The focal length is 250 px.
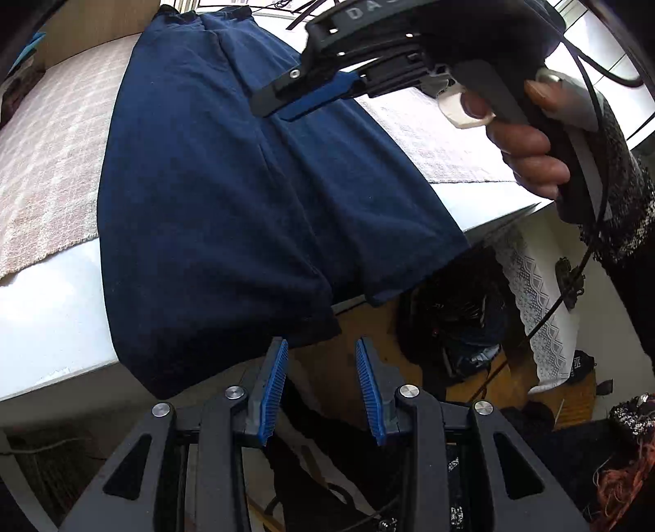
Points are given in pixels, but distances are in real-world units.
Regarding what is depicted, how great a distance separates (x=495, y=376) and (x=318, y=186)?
96.4 centimetres

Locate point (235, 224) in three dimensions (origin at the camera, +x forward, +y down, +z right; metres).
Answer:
(0.142, -0.031, -0.053)

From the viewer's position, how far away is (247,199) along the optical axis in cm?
14.8

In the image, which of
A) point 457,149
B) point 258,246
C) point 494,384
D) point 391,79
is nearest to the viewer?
point 391,79

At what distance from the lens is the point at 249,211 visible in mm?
146

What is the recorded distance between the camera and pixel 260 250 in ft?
0.47

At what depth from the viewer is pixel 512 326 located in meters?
0.79

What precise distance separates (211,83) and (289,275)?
216 mm

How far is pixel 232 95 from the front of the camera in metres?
0.18

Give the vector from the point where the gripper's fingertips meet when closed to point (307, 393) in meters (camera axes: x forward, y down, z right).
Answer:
(0.504, 0.280, -0.045)

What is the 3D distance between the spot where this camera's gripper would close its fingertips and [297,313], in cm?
2.6

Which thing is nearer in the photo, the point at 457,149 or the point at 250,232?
the point at 250,232

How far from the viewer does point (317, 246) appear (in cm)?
16.1

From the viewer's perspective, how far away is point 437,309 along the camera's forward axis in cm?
62.1

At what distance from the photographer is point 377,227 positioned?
0.18 m

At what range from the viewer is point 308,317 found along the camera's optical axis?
0.15m

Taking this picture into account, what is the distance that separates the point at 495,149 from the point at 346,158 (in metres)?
0.55

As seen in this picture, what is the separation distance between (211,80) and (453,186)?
310mm

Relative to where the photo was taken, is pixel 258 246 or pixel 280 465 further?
pixel 280 465

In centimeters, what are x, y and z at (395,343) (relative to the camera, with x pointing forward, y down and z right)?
(63.8, 17.5, 18.8)

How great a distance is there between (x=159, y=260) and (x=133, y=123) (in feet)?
0.46

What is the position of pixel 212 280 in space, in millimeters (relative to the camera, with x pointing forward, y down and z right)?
(126, 2, -60)

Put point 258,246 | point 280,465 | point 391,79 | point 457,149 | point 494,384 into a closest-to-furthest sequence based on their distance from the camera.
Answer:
point 391,79, point 258,246, point 457,149, point 280,465, point 494,384

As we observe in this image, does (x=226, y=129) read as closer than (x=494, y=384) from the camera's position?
Yes

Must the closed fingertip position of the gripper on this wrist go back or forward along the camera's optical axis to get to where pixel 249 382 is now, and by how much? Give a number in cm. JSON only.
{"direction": "back", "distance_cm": 4.9}

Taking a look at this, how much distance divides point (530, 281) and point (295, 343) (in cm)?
94.4

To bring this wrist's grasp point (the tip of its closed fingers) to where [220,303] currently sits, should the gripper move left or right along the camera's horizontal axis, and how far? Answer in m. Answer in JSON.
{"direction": "left", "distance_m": 0.055}
